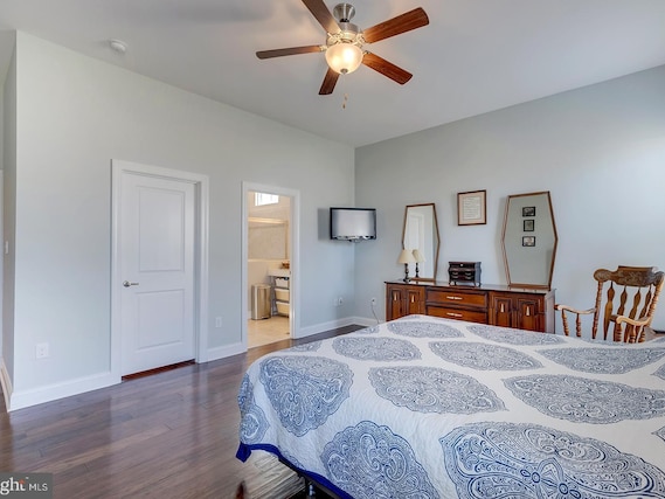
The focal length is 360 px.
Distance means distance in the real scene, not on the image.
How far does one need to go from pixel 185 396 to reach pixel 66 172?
2.05 m

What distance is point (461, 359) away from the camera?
1.56 meters

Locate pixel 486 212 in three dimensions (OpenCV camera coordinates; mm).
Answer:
(1823, -441, 4123)

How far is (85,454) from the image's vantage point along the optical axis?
2.11m

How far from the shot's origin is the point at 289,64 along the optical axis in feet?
10.1

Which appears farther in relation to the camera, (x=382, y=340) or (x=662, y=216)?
(x=662, y=216)

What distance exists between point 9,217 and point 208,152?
1740mm

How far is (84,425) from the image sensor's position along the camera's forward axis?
245cm

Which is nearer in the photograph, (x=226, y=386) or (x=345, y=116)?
(x=226, y=386)

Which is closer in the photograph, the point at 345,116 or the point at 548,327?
the point at 548,327

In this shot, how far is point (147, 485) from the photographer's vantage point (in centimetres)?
182

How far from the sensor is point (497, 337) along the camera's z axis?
1935 mm

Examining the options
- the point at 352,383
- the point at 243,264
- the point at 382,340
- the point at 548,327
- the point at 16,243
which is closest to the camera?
the point at 352,383

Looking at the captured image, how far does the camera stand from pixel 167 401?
2828 mm

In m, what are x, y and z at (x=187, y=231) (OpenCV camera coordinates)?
(-1.50, -0.18, 3.77)

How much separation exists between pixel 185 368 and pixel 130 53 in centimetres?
287

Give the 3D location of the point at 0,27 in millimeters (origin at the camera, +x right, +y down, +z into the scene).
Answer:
(-2392, -1604, 2664)

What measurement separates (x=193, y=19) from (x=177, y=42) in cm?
38

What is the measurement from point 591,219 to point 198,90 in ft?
13.5

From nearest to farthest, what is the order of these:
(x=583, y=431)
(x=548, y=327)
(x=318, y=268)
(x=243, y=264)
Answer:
(x=583, y=431) → (x=548, y=327) → (x=243, y=264) → (x=318, y=268)

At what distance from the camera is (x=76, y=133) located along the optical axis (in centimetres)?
301

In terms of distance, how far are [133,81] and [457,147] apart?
3.53m

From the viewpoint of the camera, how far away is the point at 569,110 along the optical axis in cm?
352
